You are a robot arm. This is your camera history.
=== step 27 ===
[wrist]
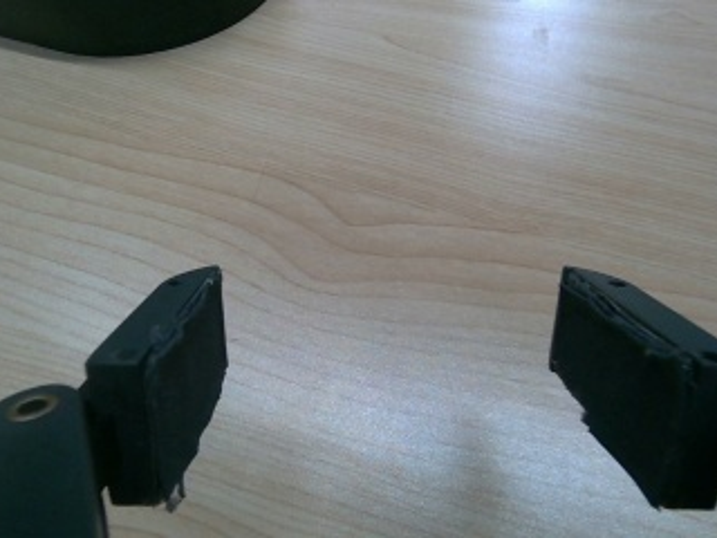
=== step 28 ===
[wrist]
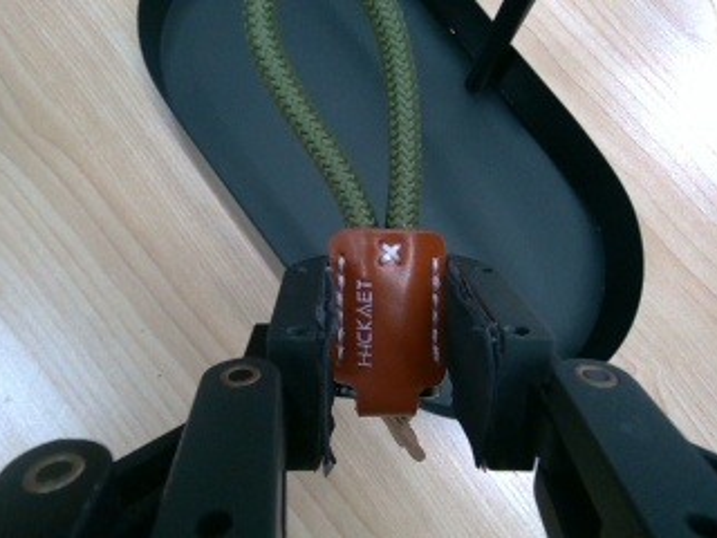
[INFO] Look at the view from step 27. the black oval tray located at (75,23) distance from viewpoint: 214 mm
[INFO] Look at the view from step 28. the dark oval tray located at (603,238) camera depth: 255 mm
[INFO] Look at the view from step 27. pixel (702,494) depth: 71 mm
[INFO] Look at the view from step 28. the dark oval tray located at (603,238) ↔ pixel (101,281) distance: 258 mm
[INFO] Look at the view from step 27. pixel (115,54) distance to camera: 225 mm
